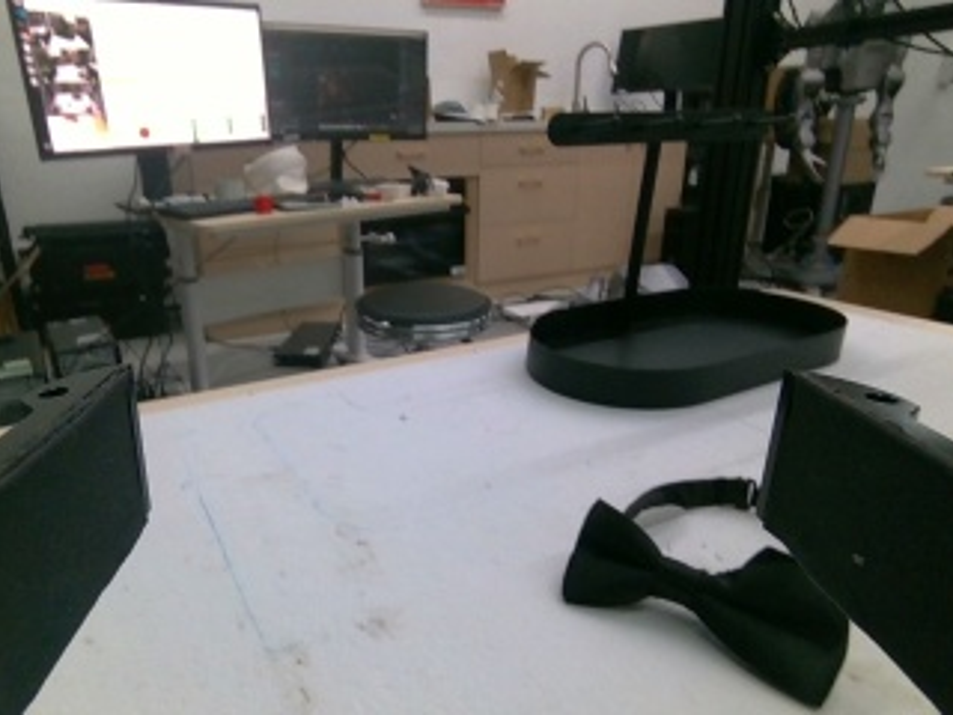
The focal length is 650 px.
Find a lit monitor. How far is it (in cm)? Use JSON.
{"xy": [144, 72], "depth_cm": 156.8}
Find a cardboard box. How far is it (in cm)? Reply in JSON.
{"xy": [945, 248], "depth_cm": 195.1}
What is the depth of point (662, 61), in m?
3.56
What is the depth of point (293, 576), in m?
0.29
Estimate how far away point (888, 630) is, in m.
0.07
